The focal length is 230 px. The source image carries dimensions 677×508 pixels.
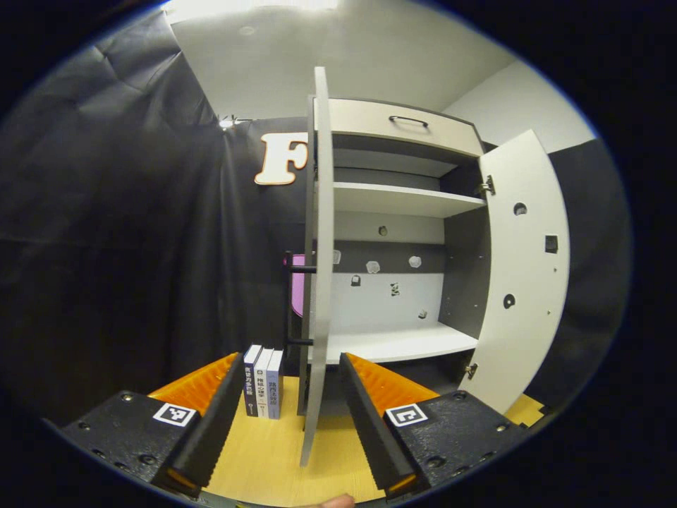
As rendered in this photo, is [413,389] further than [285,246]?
No

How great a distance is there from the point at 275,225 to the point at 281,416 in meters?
0.833

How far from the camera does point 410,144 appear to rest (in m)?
0.523

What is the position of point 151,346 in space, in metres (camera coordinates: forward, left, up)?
(0.385, 0.464, -0.279)

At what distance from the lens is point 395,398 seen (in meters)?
0.086

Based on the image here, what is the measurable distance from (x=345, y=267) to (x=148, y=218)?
0.620m

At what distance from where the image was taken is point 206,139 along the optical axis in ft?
2.144

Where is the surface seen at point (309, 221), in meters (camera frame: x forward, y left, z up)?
(0.450, 0.057, 0.076)

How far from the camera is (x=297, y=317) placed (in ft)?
2.863

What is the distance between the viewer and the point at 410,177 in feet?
2.539

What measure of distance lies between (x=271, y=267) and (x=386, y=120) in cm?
74.2

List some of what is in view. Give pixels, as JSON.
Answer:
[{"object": "wooden tabletop", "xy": [264, 451]}]

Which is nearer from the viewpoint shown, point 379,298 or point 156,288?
point 156,288

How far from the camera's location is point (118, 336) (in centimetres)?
26.6

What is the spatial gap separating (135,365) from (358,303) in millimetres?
725

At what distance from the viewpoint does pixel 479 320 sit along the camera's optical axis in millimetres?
544

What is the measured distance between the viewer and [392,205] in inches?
25.37

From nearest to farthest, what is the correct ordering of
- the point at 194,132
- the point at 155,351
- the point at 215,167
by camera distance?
the point at 155,351 < the point at 194,132 < the point at 215,167
